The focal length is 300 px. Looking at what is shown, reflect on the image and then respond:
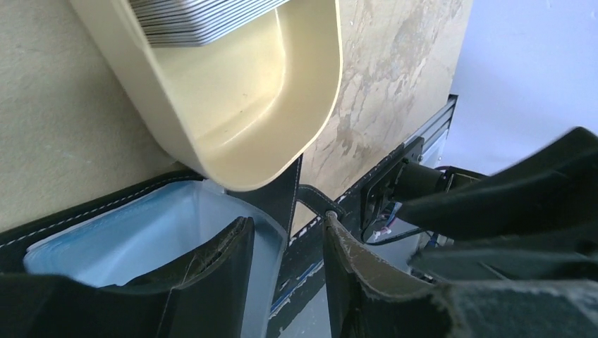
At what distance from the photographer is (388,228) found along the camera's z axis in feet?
1.562

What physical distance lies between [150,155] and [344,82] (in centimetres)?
17.7

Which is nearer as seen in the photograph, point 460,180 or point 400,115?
point 460,180

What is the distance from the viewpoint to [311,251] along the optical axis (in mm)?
318

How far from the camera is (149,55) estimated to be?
86 millimetres

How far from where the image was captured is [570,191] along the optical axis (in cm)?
18.4

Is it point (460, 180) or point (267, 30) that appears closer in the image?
point (267, 30)

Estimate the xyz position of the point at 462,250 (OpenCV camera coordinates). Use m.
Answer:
(0.085, 0.042, 0.161)

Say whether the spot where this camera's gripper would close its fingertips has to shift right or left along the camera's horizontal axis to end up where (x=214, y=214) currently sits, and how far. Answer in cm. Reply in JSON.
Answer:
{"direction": "left", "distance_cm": 4.3}

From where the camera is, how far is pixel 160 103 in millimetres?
103

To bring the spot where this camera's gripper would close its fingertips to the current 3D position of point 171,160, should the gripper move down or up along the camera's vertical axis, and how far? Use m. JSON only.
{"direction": "up", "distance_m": 0.031}

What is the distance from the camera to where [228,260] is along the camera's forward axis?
0.092 meters

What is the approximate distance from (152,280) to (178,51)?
4.24 inches

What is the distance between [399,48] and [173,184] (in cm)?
28.6

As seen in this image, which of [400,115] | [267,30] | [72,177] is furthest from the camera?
[400,115]

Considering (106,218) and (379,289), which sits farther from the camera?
(106,218)

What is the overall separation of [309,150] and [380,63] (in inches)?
5.04

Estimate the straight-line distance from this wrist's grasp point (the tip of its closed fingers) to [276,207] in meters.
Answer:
0.058

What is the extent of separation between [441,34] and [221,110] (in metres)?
0.397

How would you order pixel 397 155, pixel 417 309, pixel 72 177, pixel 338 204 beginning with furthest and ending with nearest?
pixel 397 155, pixel 338 204, pixel 72 177, pixel 417 309

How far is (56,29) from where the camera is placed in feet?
0.335

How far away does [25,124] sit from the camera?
4.10 inches

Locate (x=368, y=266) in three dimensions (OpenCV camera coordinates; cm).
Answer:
(1.8, 2.6, 8.4)

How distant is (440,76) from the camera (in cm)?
50.1

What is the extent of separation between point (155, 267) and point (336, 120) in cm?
18.6

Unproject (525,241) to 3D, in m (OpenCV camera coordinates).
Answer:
(0.117, 0.037, 0.158)

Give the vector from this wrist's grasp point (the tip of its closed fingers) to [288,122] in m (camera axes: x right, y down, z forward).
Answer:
(-0.001, -0.055, 0.033)
